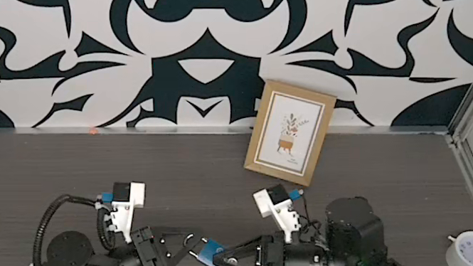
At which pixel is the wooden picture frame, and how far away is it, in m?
(290, 129), 1.117 m
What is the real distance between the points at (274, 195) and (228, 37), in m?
0.46
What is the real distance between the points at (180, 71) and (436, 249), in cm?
63.8
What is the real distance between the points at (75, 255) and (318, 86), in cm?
75.8
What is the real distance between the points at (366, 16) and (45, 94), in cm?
69.8
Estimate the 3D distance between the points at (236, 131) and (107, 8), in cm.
42.4
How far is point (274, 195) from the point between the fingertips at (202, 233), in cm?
11.8
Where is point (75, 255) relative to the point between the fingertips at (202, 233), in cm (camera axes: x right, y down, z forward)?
-16.1, 1.7, -11.7
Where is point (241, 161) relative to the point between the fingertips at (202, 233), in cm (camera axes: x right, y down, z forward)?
10.0, -12.3, 38.3
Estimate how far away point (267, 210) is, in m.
0.77
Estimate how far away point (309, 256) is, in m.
0.71
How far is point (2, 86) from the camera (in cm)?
118.1
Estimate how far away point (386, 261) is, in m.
0.68
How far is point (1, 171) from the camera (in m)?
1.20
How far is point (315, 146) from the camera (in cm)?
110.1
